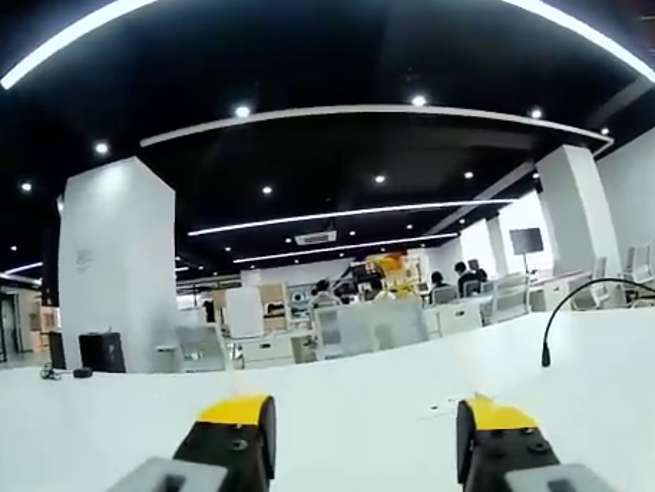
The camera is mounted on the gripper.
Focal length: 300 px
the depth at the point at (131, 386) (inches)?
27.5 in

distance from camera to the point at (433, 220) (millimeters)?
5387 mm

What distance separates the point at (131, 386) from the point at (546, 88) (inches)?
165.3 in

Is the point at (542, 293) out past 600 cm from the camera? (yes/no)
No

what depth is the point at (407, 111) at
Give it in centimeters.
266.8 cm

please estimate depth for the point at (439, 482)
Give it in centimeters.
19.8 cm

